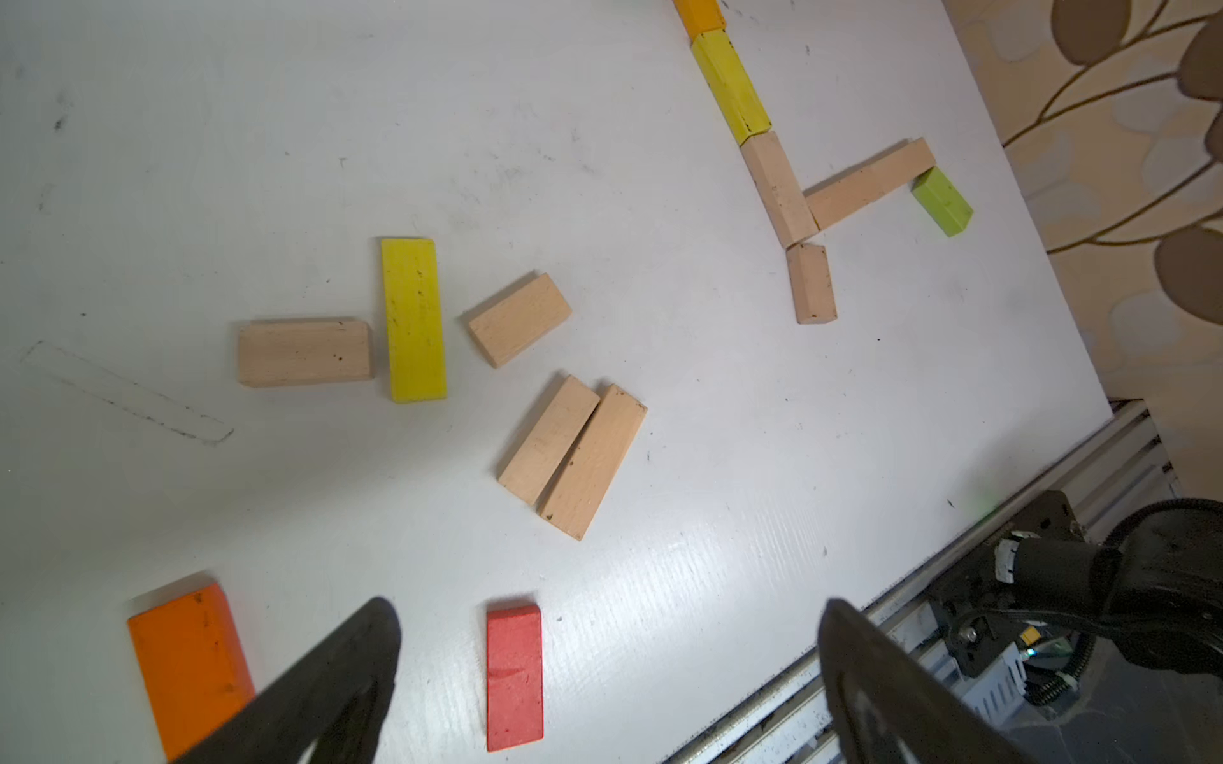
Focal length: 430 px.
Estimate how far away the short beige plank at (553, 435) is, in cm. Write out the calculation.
Real size ≈ 7.3 cm
Edges: (514, 494), (587, 387)
Size in the image = √((587 - 514)² + (494 - 387)²) = 130 px
Distance from the camera = focal length · real size / size in the image = 430 · 7.3 / 130 = 24.1 cm
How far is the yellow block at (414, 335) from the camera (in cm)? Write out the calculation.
Real size ≈ 8.8 cm
Edges: (408, 239), (419, 400)
Size in the image = √((419 - 408)² + (400 - 239)²) = 161 px
Distance from the camera = focal length · real size / size in the image = 430 · 8.8 / 161 = 23.5 cm
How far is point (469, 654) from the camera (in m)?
0.23
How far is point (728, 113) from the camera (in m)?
0.35
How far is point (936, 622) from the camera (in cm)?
33.6
